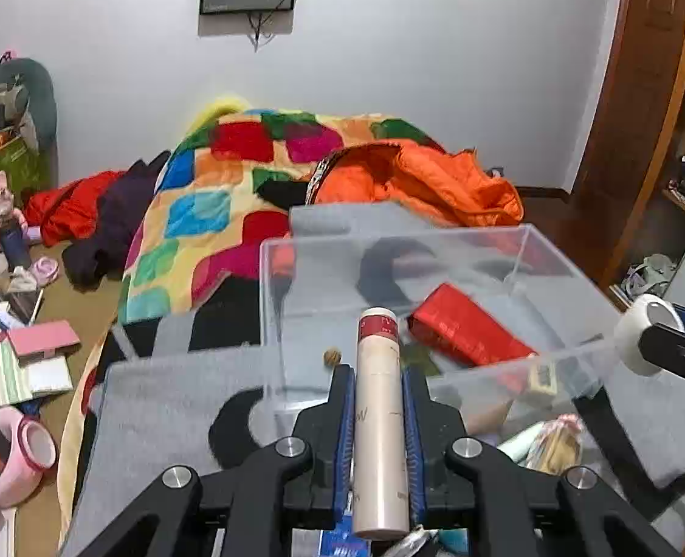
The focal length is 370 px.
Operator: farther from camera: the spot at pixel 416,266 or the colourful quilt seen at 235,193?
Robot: The colourful quilt seen at 235,193.
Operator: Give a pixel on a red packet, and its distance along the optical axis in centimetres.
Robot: 466,330, 29.4 cm
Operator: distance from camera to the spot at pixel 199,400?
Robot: Approximately 25.2 cm.
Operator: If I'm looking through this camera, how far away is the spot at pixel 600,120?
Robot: Approximately 180.7 cm.
